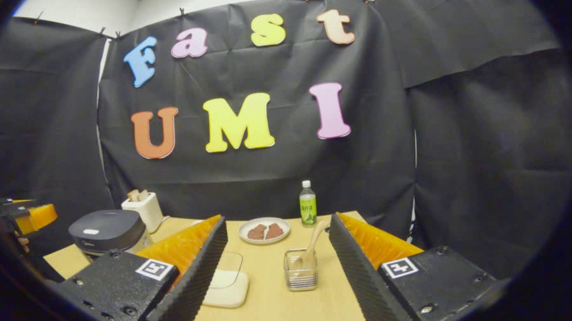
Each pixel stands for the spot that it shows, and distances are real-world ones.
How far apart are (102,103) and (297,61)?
1.264 meters

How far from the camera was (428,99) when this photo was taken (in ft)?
2.519

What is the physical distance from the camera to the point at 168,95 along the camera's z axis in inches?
37.84

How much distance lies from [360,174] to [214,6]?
4.823 ft

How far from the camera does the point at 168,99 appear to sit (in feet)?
3.150

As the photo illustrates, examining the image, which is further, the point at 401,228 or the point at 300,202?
the point at 401,228

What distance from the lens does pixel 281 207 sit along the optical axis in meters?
1.040

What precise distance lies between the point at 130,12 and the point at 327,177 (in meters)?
2.201

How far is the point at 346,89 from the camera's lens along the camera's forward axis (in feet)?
3.137

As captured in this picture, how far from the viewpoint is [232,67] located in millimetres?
957

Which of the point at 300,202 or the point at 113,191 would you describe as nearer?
the point at 300,202

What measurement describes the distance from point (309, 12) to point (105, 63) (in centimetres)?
145.8

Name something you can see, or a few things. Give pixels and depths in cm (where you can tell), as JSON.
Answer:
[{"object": "wire chopstick holder", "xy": [300, 275]}, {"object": "wooden spoon", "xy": [314, 242]}, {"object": "cooker", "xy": [107, 231]}, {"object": "white rice container", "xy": [226, 285], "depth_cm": 40.5}]

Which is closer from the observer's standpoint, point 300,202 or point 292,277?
point 292,277

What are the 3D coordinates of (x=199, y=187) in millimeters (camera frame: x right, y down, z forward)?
(-451, 172, 1015)

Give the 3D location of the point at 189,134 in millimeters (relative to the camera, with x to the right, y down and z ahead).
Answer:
(-512, -145, 992)

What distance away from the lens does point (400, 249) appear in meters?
0.089

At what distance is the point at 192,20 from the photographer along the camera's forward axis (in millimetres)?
906
